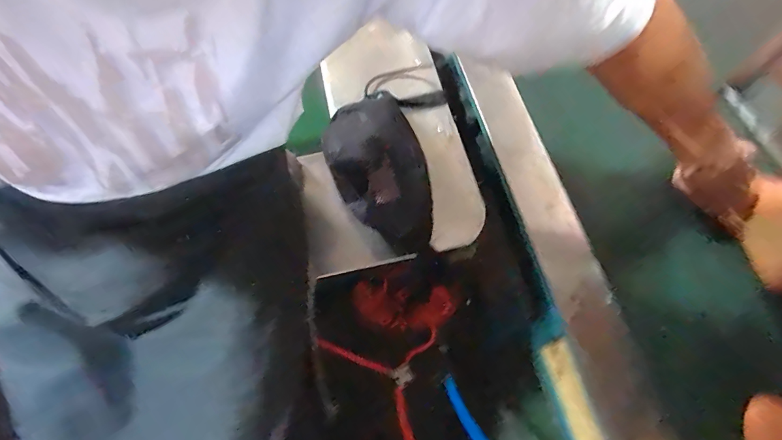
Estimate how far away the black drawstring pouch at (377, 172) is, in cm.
61.8
